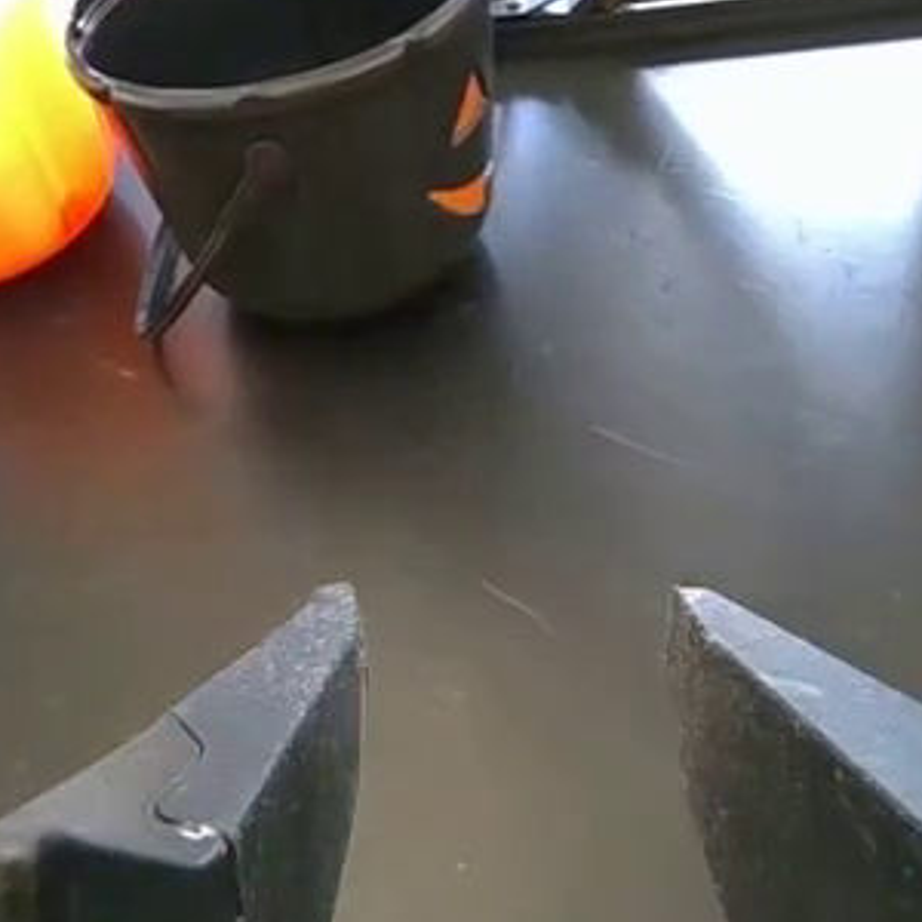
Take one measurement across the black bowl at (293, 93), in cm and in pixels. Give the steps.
True span ~ 14.0 cm
Opposite edges: (117, 119), (489, 106)
Span in pixels = sqrt((489 - 117)**2 + (119 - 106)**2) = 372 px
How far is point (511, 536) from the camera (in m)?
0.371
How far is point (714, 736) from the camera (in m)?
0.087
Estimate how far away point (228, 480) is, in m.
0.414
